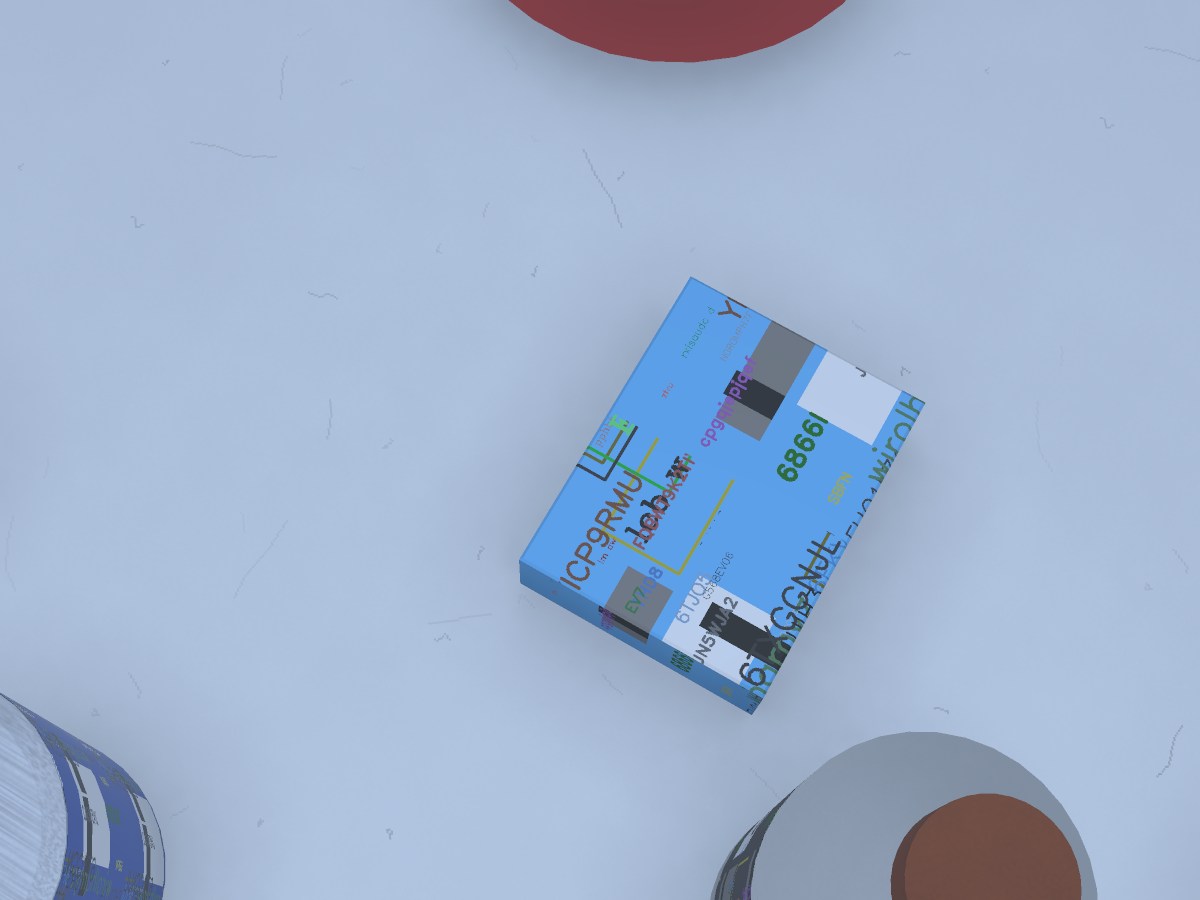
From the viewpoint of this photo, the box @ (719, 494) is 47.7 cm away.
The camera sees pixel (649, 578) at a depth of 46.9 cm.
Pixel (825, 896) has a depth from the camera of 34.0 cm.
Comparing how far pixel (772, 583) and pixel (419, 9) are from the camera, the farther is pixel (419, 9).
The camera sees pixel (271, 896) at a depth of 47.1 cm.
